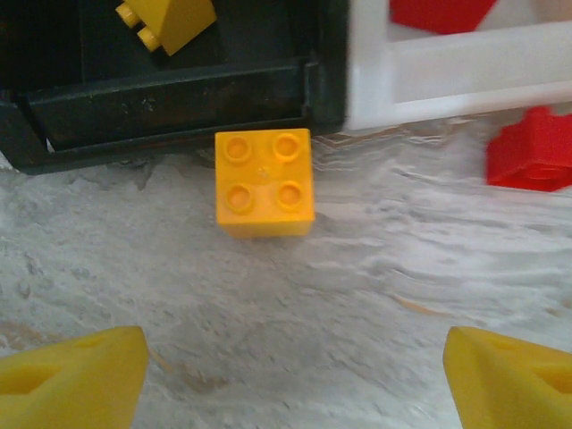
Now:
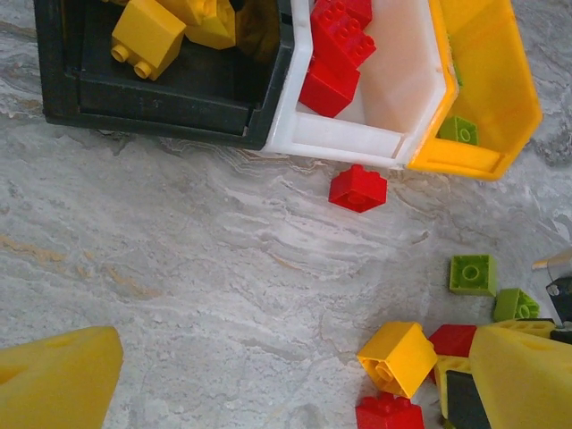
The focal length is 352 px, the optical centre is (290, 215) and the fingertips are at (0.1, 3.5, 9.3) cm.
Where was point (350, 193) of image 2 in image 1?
[531, 168]
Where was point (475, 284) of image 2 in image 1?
out of view
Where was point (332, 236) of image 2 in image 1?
[503, 245]
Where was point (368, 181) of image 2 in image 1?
[565, 133]
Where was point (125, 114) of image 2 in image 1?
[114, 136]
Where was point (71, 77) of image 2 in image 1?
[11, 105]
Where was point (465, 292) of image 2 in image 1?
out of view
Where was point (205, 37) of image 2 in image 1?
out of view
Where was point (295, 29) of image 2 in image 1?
out of view
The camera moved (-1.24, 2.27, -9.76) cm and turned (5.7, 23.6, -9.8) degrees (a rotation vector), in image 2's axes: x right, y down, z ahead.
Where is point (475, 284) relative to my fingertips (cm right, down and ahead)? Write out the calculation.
In image 1: out of view, so can't triangulate
Depth by eye ≈ 30.0 cm
Right of the camera ≈ 16.0 cm
Down from the camera ≈ 6.0 cm
Offset = (right, down, depth) − fingertips = (16.0, 6.0, 30.0) − (0.1, 3.5, 9.3) = (15.9, 2.5, 20.7) cm
Would closing now pinch that exact spot? no
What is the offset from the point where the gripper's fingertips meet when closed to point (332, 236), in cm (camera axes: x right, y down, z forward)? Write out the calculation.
In image 1: (503, 245)
Lens distortion: small
Without the rotation = (503, 245) rotated by (-5.7, -23.6, 9.8) degrees = (330, 295)
Parallax in y = 295 − 236 = 59 px
Pixels from centre = 295 − 215 = 80 px
Depth = (focal length × move down − pixels from centre × move ahead) ÷ parallax = (352 × 2.27 − 80 × (-9.76)) ÷ 59 = (799.04 − (-780.8)) ÷ 59 = 1579.84 ÷ 59 = 26.8 cm
Right of the camera = (x − centre x) × depth ÷ focal length = (332 − 290) × 26.8 ÷ 352 = 3.2 cm
Down from the camera = (y − centre y) × depth ÷ focal length = (236 − 215) × 26.8 ÷ 352 = 1.6 cm
Offset = (right, down, depth) − fingertips = (3.2, 1.6, 26.8) − (0.1, 3.5, 9.3) = (3.1, -1.9, 17.5) cm
Would closing now pinch that exact spot? no
